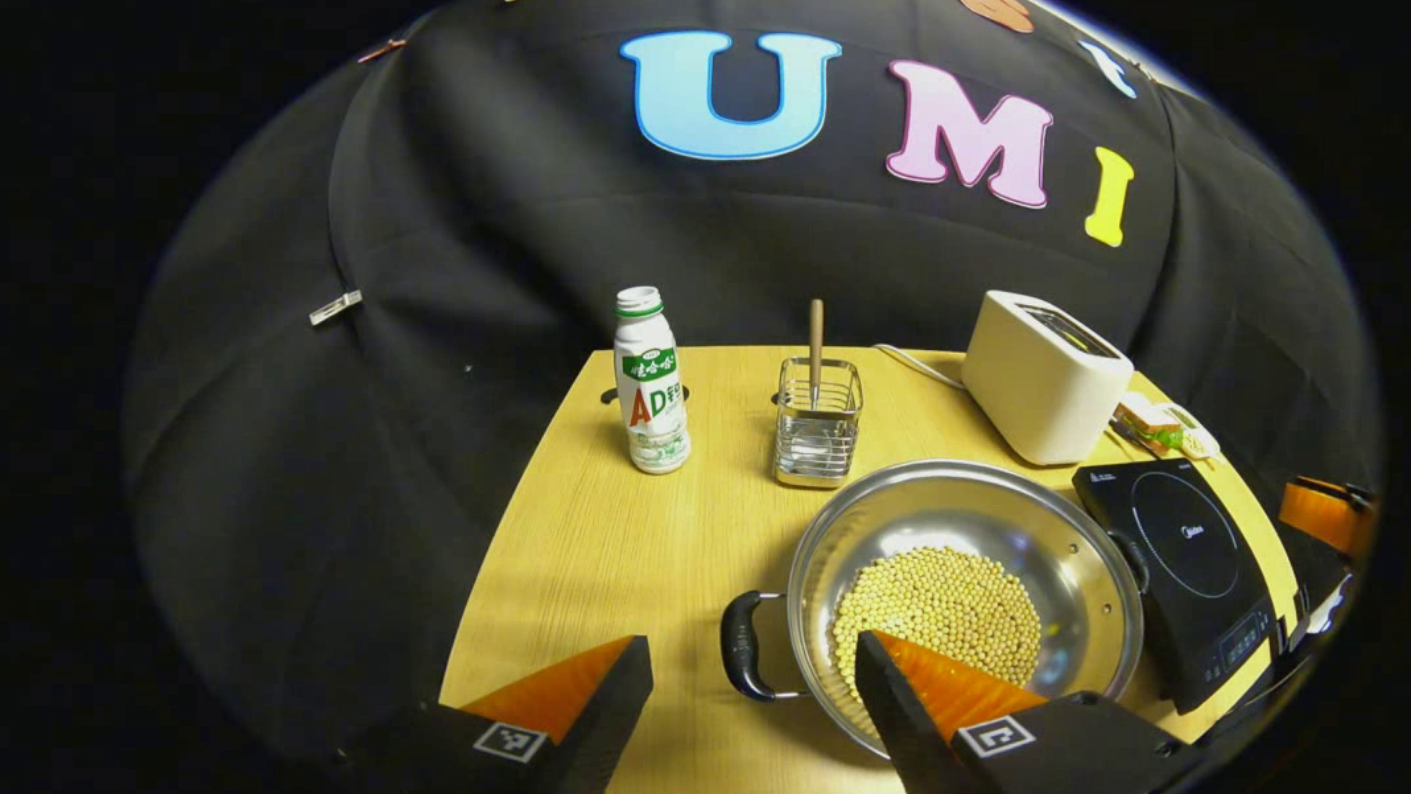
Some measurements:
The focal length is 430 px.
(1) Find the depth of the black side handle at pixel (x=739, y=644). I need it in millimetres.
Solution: Around 209 millimetres
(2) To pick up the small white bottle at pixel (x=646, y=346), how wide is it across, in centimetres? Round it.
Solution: Around 5 centimetres
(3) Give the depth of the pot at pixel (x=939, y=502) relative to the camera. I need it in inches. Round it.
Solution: Around 13 inches
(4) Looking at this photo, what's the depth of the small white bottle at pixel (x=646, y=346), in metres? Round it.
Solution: Around 0.33 metres
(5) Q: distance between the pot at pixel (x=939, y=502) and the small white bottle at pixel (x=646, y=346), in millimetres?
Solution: Around 282 millimetres
